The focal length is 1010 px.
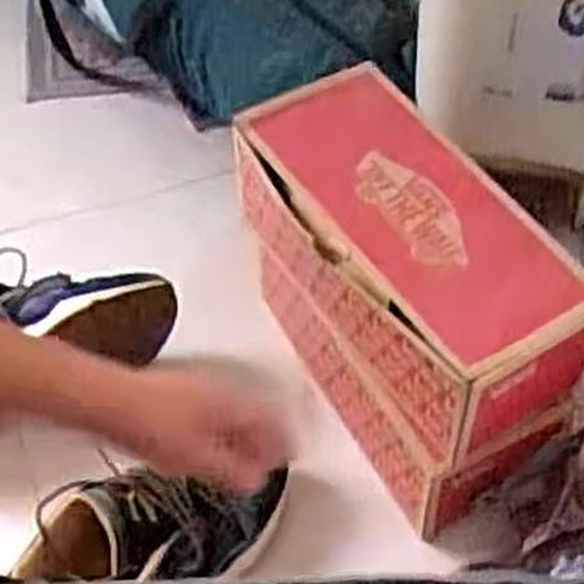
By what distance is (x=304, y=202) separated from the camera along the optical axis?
77.8cm

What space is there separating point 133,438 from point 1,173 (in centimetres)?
81.3

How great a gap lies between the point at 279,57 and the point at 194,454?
0.818 m

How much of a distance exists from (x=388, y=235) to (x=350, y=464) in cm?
21.8

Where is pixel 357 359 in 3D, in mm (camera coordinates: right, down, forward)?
(55, 57, 843)

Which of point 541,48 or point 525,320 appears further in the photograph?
point 541,48

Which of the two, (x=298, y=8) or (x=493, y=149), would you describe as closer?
(x=493, y=149)

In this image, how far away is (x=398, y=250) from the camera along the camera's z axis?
0.761 metres

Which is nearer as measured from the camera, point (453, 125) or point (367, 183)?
point (367, 183)

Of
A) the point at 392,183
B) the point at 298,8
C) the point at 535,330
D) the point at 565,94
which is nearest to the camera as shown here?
the point at 535,330

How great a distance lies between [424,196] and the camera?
2.610 feet

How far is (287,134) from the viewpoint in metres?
0.846

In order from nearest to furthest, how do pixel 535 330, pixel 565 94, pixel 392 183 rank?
pixel 535 330 < pixel 392 183 < pixel 565 94

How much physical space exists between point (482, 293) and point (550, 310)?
5.2 cm

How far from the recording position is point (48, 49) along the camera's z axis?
55.10 inches

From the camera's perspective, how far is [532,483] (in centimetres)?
83.7

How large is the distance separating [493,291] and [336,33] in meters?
0.578

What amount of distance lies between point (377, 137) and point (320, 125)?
49mm

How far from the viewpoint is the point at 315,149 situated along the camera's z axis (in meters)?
0.840

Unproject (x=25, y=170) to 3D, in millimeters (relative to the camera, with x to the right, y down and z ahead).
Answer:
(-303, -136, 1222)

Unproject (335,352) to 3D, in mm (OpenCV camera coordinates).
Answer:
(38, 53, 882)

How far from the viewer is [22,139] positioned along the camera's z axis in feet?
4.032

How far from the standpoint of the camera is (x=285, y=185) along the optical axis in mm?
782
